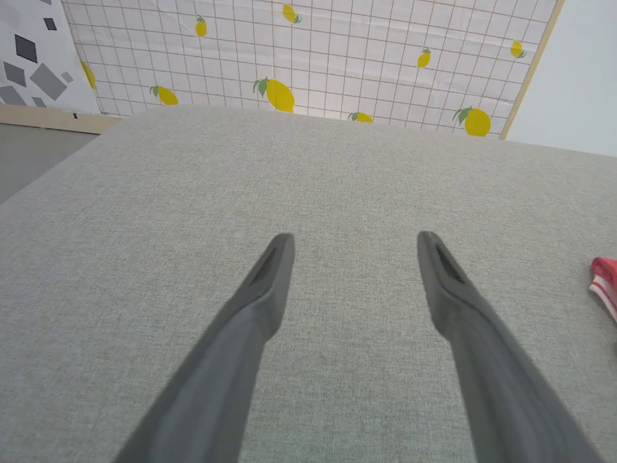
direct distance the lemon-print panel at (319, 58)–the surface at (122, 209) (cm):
73.9
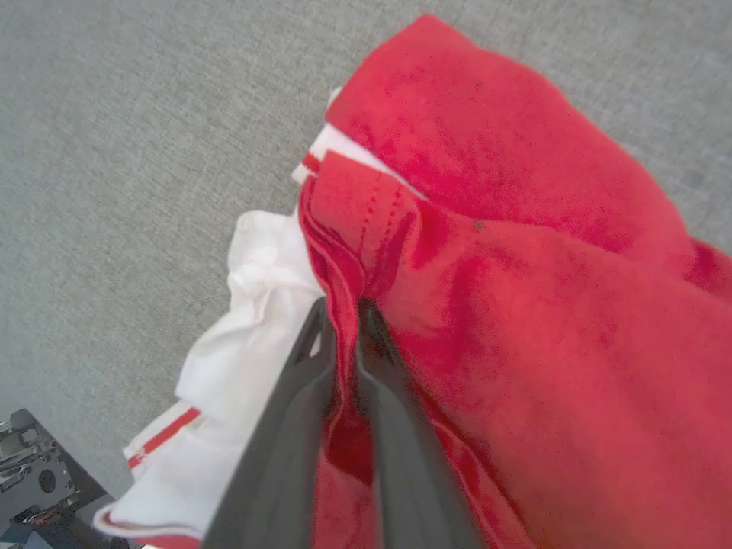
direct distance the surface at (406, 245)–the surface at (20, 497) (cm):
20.2
